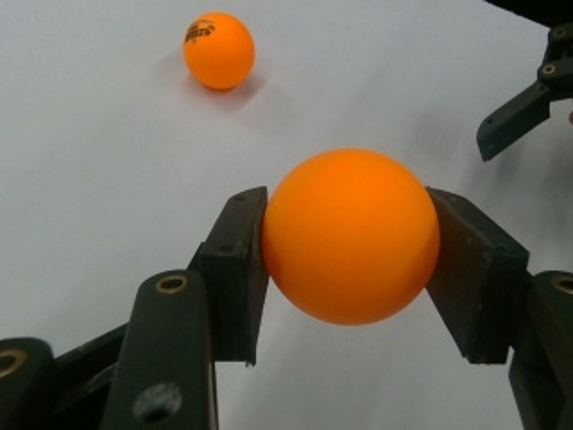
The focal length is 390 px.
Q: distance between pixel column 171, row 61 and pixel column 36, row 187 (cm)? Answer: 10.8cm.
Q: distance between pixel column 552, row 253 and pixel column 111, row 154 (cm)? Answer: 24.1cm.
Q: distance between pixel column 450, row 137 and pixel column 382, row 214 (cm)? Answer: 18.9cm.
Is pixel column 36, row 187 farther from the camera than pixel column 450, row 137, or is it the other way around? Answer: Pixel column 450, row 137.
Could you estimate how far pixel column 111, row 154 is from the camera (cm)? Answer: 20.0cm.
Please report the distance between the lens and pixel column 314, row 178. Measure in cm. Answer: 8.8cm.
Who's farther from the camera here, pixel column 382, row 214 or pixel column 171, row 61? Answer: Pixel column 171, row 61.
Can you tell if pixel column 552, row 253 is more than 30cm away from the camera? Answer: No.
